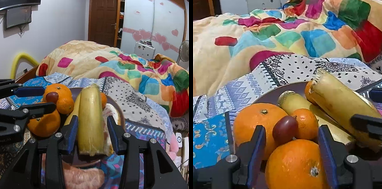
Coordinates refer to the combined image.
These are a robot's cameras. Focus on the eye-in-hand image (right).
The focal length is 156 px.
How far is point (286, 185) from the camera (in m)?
0.102
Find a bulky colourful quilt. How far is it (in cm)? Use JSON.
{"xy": [267, 38], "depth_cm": 53.3}
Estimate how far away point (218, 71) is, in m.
0.398
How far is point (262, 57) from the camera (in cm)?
37.9
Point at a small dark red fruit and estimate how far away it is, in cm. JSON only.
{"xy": [285, 126], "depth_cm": 13.1}
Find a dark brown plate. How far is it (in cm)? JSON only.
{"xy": [272, 94], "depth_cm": 23.8}
